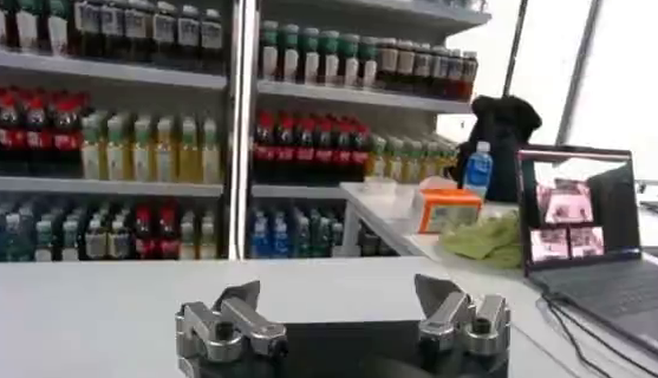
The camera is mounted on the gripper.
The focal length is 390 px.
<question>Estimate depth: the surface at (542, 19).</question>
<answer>7.2 ft.</answer>
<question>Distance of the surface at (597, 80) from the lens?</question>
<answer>7.5 ft.</answer>
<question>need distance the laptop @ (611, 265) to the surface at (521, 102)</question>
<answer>2.6 ft.</answer>
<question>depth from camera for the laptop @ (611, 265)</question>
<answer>2.5 ft.</answer>
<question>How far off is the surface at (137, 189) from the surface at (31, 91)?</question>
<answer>1.7 ft.</answer>
